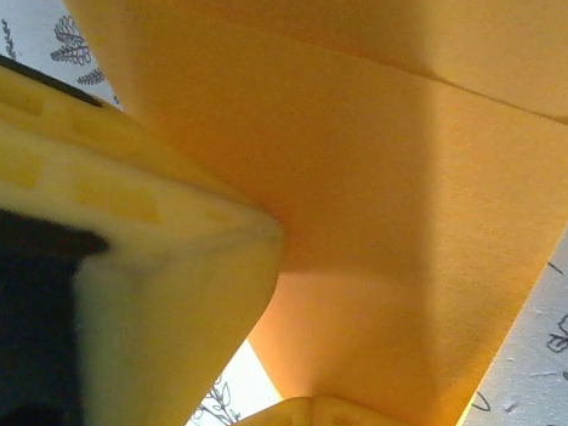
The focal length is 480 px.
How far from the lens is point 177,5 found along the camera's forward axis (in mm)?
86

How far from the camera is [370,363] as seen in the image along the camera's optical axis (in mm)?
79

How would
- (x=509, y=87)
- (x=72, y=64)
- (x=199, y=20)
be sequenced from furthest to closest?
1. (x=72, y=64)
2. (x=199, y=20)
3. (x=509, y=87)

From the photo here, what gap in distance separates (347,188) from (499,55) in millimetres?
27

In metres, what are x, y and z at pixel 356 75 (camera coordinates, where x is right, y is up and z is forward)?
(0.010, 0.020, 0.069)

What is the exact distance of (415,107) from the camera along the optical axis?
0.215ft

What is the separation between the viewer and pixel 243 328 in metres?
0.07

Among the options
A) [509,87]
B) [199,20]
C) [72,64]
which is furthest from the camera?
[72,64]

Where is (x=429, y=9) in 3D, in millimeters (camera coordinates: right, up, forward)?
(19, 27, 63)

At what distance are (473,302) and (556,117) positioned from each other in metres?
0.03

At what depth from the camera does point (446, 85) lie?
0.06m

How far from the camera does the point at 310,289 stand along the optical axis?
0.08 meters

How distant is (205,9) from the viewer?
8.3 cm

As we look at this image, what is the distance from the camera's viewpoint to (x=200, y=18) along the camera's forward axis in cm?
8.2

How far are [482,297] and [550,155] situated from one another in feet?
0.07

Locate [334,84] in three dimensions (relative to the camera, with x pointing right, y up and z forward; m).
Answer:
(0.008, 0.019, 0.071)

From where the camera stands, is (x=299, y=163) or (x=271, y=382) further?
(x=271, y=382)

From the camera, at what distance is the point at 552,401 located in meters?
0.07

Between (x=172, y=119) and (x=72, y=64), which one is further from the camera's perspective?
(x=72, y=64)

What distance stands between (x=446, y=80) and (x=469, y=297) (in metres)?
0.03

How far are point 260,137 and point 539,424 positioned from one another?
0.205 feet

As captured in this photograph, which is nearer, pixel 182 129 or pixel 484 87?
pixel 484 87

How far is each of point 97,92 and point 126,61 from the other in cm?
2.0
